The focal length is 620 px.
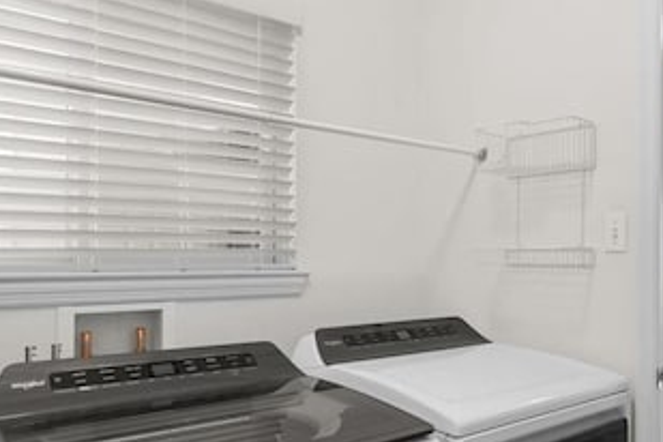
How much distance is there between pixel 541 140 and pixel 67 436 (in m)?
1.50

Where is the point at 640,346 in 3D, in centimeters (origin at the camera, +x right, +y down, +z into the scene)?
(85, 34, 158)

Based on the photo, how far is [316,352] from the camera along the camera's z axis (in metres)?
1.68

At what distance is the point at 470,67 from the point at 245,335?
47.0 inches

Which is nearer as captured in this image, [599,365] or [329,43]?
[599,365]

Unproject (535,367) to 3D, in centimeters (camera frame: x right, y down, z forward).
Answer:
(56, 40, 161)

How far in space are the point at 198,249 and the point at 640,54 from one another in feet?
4.45

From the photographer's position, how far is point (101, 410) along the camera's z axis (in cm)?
127

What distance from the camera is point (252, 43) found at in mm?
1991

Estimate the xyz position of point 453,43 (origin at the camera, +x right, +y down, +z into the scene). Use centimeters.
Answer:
(46, -64, 225)

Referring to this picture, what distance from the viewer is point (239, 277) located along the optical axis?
6.13 ft

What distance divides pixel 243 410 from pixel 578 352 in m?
1.03

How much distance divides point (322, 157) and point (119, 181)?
654mm

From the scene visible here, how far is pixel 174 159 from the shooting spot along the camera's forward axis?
1836mm

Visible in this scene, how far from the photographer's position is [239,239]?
1.92m

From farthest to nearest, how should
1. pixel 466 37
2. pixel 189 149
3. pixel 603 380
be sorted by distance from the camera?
pixel 466 37 > pixel 189 149 > pixel 603 380

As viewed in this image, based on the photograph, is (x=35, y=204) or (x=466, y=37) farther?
(x=466, y=37)

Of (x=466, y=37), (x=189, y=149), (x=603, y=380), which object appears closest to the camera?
(x=603, y=380)

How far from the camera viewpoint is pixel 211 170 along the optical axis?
6.20 feet

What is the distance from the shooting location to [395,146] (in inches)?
90.1

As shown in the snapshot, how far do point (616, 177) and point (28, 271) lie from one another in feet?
5.07

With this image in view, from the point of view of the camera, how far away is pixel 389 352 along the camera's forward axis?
5.79 feet

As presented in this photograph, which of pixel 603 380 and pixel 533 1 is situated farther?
pixel 533 1
